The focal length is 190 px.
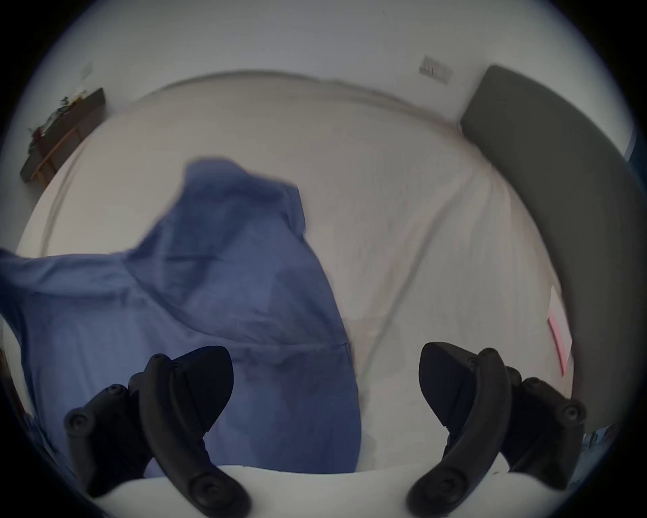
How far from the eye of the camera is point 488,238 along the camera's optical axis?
0.255 meters

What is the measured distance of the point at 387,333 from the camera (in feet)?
0.509

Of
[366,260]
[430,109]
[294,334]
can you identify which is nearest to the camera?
[294,334]

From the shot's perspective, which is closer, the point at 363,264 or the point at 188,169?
the point at 363,264

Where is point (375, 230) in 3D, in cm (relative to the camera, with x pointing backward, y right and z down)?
(-20.9, 5.9, -3.3)

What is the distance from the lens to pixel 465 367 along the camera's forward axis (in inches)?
2.59

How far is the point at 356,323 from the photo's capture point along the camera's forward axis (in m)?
0.156

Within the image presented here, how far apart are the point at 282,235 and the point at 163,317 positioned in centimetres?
16.3

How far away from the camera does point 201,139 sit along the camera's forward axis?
25.5cm

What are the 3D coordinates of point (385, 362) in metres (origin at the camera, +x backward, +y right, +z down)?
(-0.143, 0.053, 0.087)

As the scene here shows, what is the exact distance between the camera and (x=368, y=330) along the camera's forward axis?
15.4 cm

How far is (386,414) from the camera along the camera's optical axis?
0.120m

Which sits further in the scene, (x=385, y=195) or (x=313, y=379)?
(x=385, y=195)

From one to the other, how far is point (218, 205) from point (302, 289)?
12.8 centimetres

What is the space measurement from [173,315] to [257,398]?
0.134 m

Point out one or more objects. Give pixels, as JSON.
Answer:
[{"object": "grey headboard", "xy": [559, 209]}]

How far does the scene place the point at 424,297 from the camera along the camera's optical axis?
0.178 meters

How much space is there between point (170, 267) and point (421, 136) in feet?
1.990
